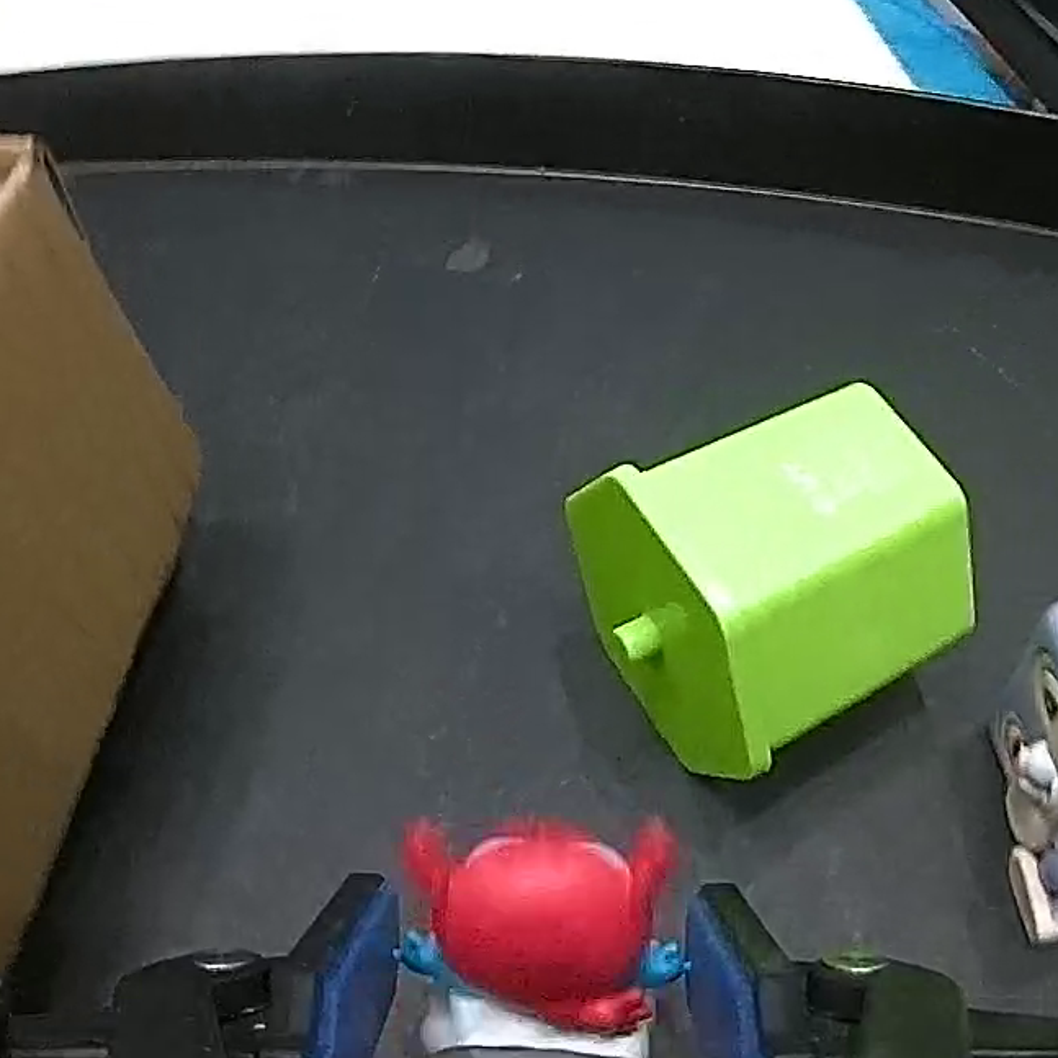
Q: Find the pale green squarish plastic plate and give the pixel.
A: Not in this picture
